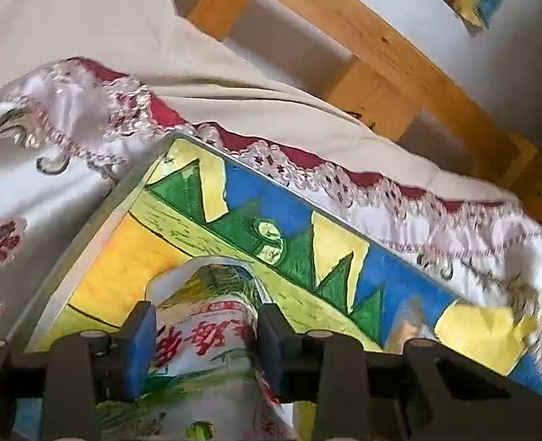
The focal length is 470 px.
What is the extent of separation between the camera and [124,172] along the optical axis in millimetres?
274

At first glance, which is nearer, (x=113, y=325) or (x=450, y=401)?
(x=450, y=401)

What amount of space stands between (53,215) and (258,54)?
13.79 inches

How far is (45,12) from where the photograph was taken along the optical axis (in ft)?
0.964

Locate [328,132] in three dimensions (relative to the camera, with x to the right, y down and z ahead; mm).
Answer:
(57, -85, 448)

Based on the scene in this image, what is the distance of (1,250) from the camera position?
172mm

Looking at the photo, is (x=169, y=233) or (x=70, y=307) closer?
(x=70, y=307)

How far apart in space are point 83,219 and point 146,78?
16.2 cm

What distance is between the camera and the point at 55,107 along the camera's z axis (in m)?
0.257

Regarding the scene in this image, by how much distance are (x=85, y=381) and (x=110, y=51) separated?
1.016ft

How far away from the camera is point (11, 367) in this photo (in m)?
0.080

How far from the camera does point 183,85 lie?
0.360 meters

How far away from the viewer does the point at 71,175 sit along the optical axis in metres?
0.250

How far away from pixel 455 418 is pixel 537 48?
0.736 meters

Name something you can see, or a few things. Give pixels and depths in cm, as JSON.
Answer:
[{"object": "shallow tray", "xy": [76, 261], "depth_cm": 19.6}]

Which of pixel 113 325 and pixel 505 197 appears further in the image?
pixel 505 197

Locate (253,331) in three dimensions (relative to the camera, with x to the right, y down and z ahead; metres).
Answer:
(-0.005, 0.033, 0.134)

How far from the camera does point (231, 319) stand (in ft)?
0.451
